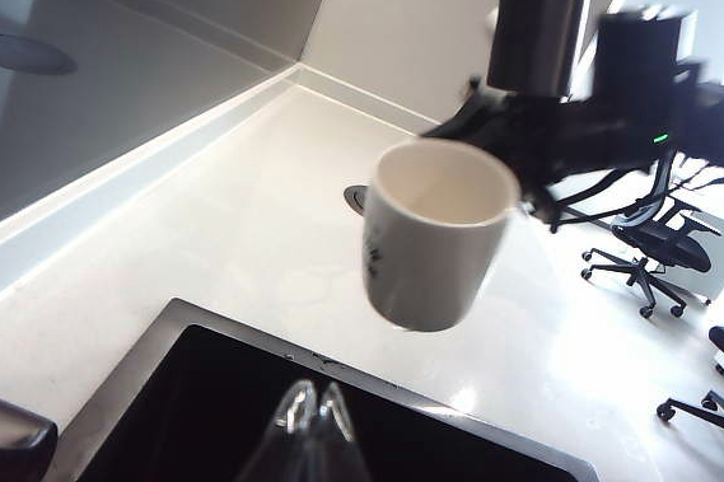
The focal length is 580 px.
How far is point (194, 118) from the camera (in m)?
0.767
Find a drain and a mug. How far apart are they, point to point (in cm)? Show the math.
Drain: pixel (355, 195), depth ~ 88.6 cm
Mug: pixel (440, 196), depth ~ 37.2 cm
Gap across the image ~ 7.2 cm
Depth gap = 88.6 - 37.2 = 51.4 cm
Distance = sqrt(gap across the image**2 + depth gap**2) = sqrt(7.2**2 + 51.4**2) = 51.9 cm
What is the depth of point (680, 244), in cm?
292.2
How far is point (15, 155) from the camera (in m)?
0.418
